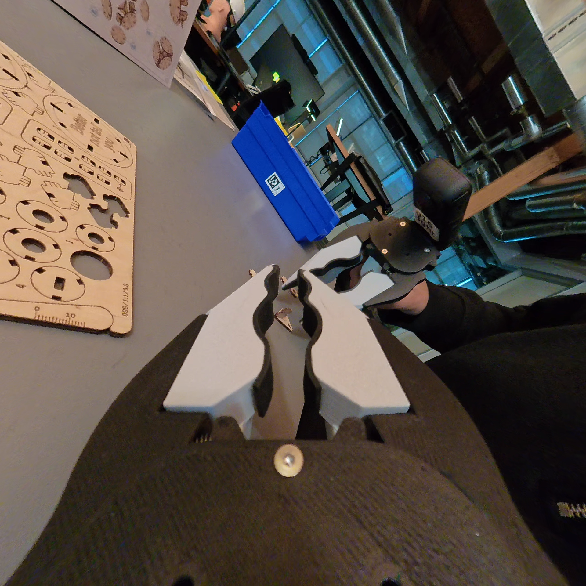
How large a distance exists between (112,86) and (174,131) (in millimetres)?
75

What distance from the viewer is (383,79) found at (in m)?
4.606

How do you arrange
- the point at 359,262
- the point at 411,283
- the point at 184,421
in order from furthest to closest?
the point at 359,262
the point at 411,283
the point at 184,421

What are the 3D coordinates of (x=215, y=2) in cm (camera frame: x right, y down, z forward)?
(-64.2, -240.7, 204.0)

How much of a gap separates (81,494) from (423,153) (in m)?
6.274

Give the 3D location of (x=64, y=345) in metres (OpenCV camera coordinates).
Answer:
(-0.091, 0.021, 0.098)

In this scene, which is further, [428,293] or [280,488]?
[428,293]

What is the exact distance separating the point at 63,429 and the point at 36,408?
0.036 ft

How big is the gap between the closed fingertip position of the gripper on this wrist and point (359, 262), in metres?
0.153

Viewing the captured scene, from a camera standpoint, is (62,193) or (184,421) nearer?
(184,421)

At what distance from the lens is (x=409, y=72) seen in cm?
391.9

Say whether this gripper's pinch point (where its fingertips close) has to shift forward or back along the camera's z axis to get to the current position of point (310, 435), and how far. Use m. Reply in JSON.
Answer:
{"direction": "forward", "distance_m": 0.050}

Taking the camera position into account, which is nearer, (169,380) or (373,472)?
(373,472)

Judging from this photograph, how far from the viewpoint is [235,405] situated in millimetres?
66

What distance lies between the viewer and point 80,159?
0.153 m

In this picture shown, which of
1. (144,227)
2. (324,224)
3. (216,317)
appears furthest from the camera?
(324,224)

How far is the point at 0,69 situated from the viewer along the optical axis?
139 millimetres

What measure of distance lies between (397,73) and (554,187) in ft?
11.949

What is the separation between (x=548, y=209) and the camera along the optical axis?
7.975 feet

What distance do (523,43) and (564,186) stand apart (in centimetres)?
117.9

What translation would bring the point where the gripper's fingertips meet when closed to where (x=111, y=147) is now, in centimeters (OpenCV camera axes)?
(-13.6, -9.4, 3.1)

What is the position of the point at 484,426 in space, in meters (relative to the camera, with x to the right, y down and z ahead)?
(0.160, 0.111, 0.205)

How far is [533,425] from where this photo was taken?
18.5cm

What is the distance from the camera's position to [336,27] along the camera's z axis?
497.4cm

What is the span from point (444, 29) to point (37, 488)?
5.248m

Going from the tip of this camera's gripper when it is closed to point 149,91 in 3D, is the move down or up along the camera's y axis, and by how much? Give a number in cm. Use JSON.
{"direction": "up", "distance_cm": 24.3}

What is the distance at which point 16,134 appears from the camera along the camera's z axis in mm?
126
